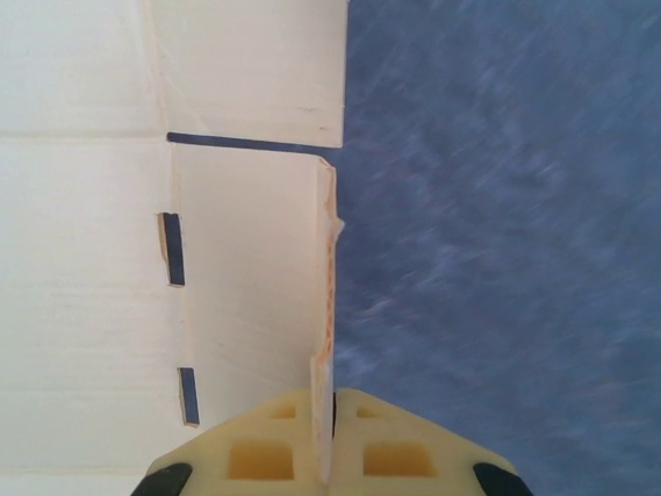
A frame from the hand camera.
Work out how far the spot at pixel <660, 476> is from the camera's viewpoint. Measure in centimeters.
31.5

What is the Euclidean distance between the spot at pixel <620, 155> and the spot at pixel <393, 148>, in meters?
0.162

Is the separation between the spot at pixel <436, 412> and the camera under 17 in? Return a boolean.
True

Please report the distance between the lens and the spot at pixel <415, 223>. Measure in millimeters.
229

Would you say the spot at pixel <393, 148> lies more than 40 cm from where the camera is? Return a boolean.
False

